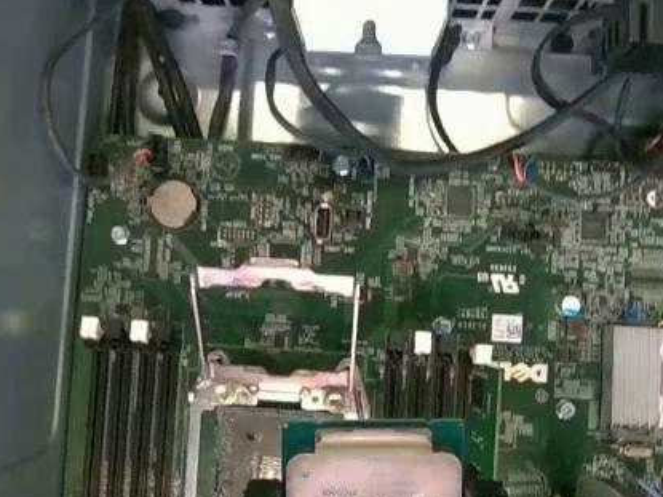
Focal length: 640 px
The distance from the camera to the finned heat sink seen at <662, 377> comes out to 25.5 cm.
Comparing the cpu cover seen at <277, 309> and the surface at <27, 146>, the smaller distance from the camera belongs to the surface at <27, 146>.
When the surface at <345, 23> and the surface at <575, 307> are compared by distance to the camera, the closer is the surface at <345, 23>.
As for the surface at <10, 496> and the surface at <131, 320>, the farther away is the surface at <131, 320>.
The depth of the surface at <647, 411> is 25.3 cm.
